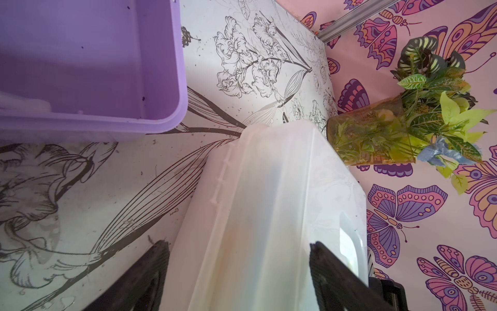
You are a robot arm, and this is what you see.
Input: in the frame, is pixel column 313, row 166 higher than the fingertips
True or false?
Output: True.
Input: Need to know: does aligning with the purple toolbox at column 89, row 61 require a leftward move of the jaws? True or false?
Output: true
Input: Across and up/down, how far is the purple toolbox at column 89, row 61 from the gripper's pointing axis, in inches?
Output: Left 5.0 inches, then up 3.4 inches.
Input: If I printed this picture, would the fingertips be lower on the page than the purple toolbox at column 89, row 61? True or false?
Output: True.
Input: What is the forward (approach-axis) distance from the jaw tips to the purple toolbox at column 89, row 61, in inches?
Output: Approximately 3.9 inches.
